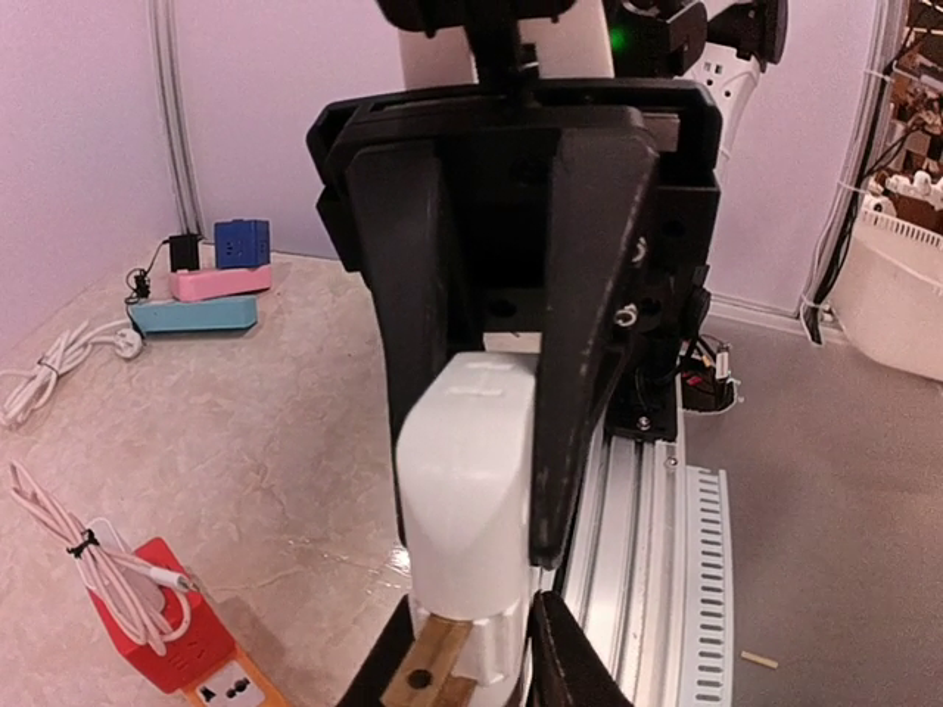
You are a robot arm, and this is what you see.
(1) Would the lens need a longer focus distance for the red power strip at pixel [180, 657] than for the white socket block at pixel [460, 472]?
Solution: yes
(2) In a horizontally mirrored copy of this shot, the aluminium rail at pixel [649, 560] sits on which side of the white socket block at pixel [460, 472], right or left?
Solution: left
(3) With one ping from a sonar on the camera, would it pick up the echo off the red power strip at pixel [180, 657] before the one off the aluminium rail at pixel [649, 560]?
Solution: yes
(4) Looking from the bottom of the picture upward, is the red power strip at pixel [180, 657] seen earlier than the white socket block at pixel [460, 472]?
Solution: yes
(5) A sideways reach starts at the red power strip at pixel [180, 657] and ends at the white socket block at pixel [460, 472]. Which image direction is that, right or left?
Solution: right
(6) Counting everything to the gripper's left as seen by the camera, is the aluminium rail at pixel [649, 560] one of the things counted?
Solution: no
